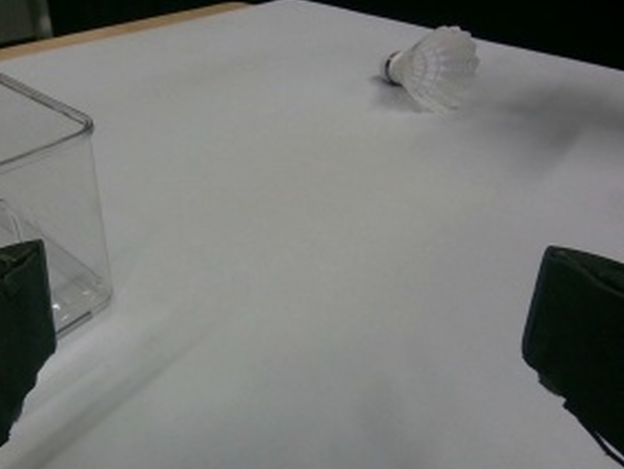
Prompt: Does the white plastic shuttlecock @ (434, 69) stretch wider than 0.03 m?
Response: Yes.

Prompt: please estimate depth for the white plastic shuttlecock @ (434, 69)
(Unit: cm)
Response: 38.3

